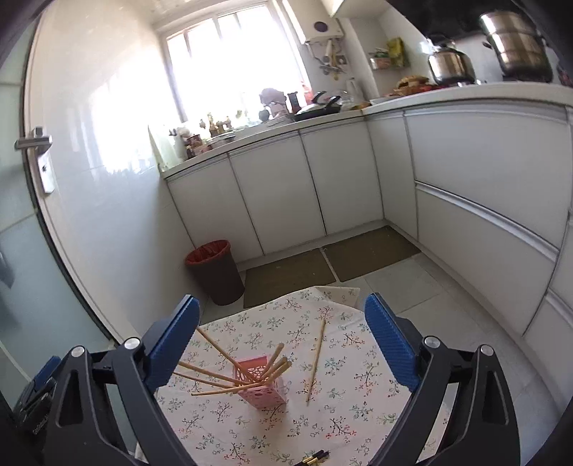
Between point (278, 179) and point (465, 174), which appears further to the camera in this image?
point (278, 179)

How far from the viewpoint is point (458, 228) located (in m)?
0.623

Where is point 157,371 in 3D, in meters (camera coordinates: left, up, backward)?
(0.049, -0.052, -0.063)

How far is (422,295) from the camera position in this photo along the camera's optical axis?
777mm

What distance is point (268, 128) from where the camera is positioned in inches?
59.60

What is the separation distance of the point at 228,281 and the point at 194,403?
2.494 feet

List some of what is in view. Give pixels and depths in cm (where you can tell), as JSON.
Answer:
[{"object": "holder", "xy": [261, 385], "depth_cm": 32.7}, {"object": "loose chopstick", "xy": [316, 360], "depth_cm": 43.4}, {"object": "black chopsticks", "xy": [313, 459]}]

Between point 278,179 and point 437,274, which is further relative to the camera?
point 278,179

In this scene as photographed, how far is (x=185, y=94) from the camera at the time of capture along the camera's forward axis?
4.785ft

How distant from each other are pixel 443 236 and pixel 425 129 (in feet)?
1.429

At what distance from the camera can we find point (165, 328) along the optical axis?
80 millimetres

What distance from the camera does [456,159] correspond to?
0.528 meters

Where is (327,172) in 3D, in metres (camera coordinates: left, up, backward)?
(-0.252, 0.360, -1.178)

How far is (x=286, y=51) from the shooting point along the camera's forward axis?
138.2cm

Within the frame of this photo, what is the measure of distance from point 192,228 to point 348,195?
3.109 ft

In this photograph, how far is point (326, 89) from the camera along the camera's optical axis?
1.436 meters

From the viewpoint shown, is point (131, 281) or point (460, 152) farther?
point (131, 281)

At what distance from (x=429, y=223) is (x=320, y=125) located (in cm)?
74.4
